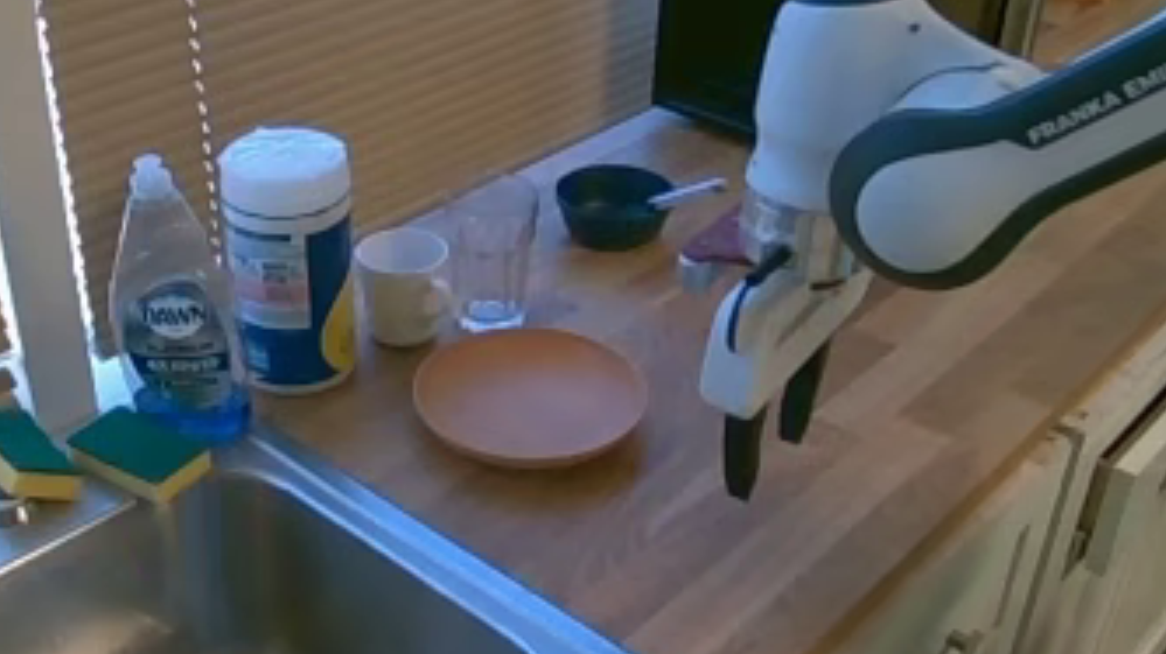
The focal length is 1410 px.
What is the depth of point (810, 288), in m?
0.897
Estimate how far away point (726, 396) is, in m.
0.879
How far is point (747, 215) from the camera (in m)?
0.896
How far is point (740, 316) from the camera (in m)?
0.853
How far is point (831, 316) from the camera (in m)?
0.955
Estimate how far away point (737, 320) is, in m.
0.852
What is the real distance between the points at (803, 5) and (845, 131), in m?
0.078
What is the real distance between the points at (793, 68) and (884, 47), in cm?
5.2
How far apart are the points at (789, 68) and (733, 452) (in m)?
0.270
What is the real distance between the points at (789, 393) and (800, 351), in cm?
10.3
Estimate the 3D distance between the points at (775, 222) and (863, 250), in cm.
11.3
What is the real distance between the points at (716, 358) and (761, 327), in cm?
3.7
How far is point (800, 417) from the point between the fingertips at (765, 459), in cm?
4.4
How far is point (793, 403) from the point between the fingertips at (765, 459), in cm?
4.8
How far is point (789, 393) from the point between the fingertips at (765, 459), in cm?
5.3
